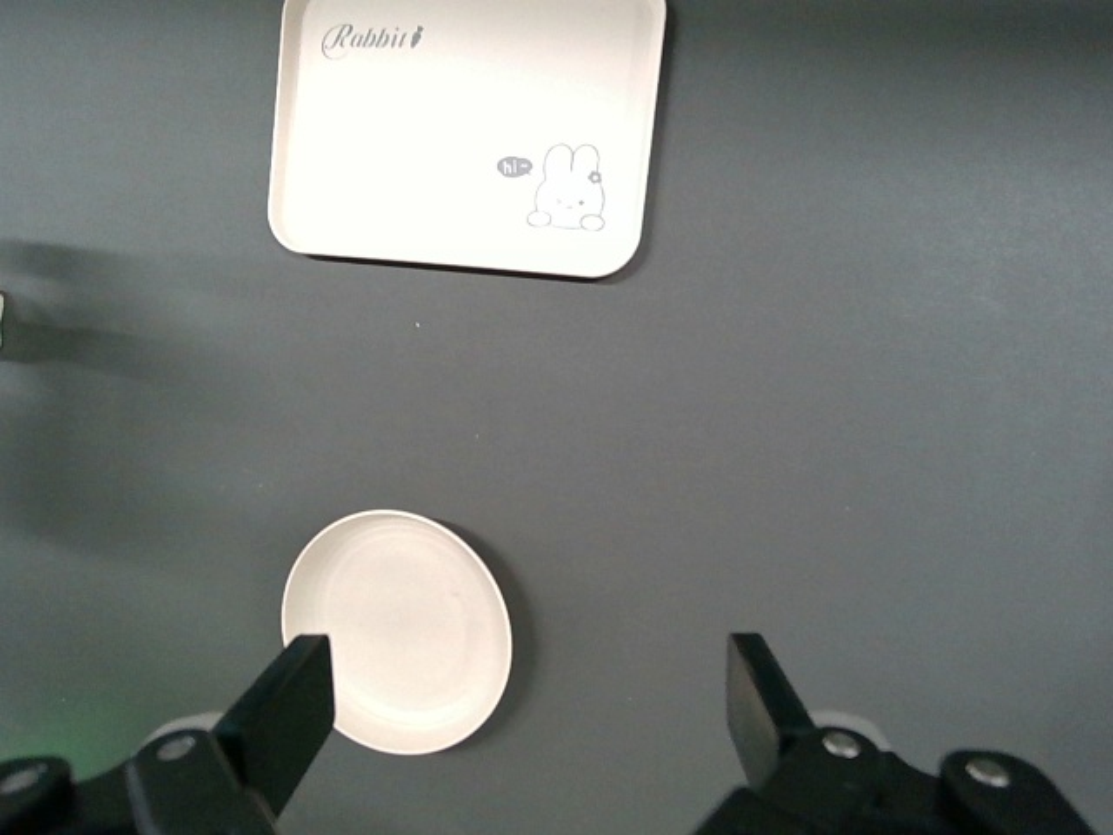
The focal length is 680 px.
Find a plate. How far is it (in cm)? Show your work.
Location: (404, 599)
Edges: (337, 521), (464, 739)
Apparent span = sqrt((464 - 337)^2 + (739 - 521)^2) = 252 px
Physical span ≈ 19.9 cm
Distance from the camera = focal length * physical span / apparent span = 680 * 19.9 / 252 = 53.7 cm
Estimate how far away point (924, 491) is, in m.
0.466
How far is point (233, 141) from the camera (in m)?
0.562
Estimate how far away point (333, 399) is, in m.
0.559
